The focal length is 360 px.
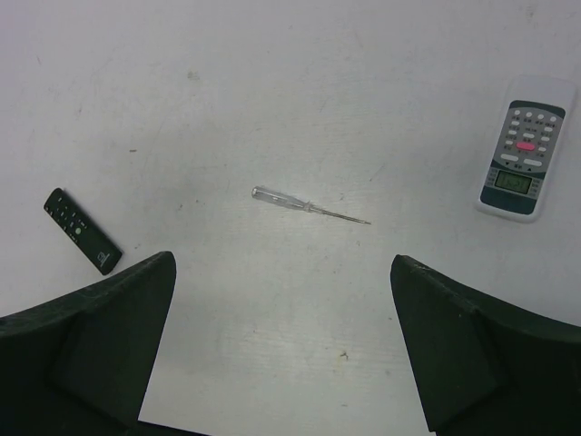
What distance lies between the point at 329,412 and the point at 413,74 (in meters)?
0.364

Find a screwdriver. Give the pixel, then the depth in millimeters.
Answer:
(309, 207), 397 millimeters

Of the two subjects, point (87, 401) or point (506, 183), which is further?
point (506, 183)

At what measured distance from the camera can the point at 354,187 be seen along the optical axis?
1.257 feet

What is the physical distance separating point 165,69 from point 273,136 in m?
0.193

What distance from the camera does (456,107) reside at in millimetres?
358

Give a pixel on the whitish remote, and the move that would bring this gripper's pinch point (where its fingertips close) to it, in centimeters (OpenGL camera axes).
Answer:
[524, 150], offset (21.6, 7.9, -17.1)

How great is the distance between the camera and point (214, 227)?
17.01 inches

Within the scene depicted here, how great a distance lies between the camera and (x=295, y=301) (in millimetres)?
391

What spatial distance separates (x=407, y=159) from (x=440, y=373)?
0.297m

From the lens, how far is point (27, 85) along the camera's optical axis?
22.33 inches

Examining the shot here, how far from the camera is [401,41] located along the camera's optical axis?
0.382 meters

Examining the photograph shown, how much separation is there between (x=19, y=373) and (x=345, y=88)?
392 mm

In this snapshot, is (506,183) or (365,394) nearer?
(506,183)

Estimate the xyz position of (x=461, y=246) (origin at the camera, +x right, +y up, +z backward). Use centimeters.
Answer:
(16.7, -2.9, -34.4)

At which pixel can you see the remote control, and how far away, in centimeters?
(82, 231), 48.2 centimeters

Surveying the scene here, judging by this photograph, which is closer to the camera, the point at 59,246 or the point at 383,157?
the point at 383,157

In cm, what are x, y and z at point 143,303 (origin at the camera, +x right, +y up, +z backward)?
(-4.7, -2.9, -11.7)

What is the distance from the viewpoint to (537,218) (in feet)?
1.068

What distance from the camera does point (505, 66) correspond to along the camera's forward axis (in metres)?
0.347
